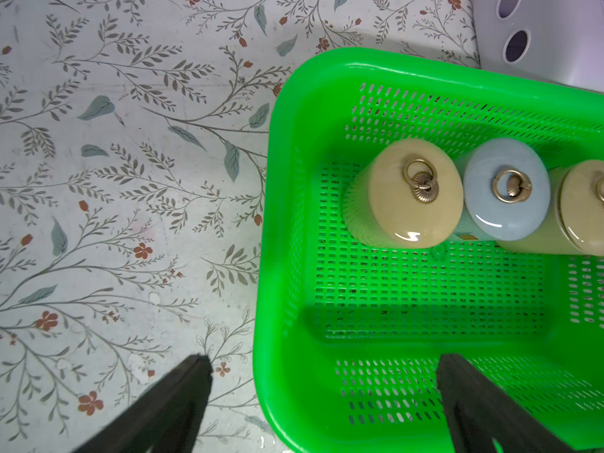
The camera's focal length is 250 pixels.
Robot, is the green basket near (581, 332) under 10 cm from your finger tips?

No

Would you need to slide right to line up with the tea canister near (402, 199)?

Yes

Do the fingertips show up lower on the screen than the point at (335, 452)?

No

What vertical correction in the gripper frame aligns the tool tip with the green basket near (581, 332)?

14.0 cm down

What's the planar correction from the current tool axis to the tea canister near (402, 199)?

5.1 cm right; 2.2 cm up

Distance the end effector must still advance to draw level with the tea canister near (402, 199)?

~10.6 cm

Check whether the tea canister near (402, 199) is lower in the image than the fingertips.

No

